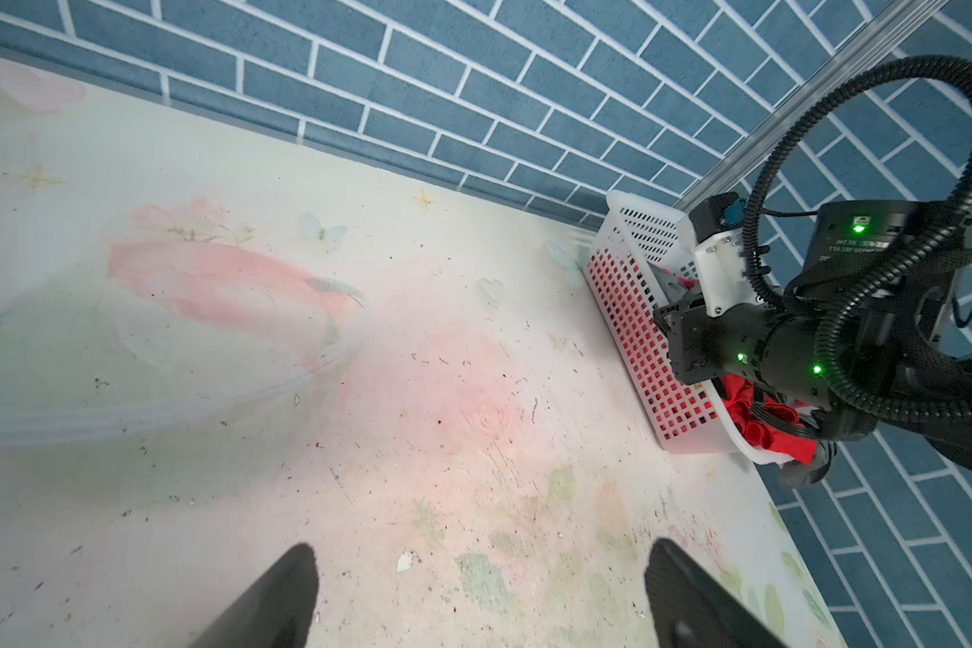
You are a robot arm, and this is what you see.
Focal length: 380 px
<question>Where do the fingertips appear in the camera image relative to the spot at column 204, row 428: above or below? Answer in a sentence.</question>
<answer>The fingertips appear below the spot at column 204, row 428 in the camera image.</answer>
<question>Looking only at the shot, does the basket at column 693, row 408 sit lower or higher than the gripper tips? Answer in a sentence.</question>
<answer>In the shot, the basket at column 693, row 408 appears higher than the gripper tips.</answer>
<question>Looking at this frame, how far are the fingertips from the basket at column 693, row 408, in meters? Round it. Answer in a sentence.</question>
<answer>Measured at the fingertips, my distance to the basket at column 693, row 408 is 0.42 m.</answer>
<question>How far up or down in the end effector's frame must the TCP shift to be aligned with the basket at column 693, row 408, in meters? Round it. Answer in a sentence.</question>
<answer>In the gripper's own frame, the vertical correction needed to align with the basket at column 693, row 408 is 0.17 m down.</answer>
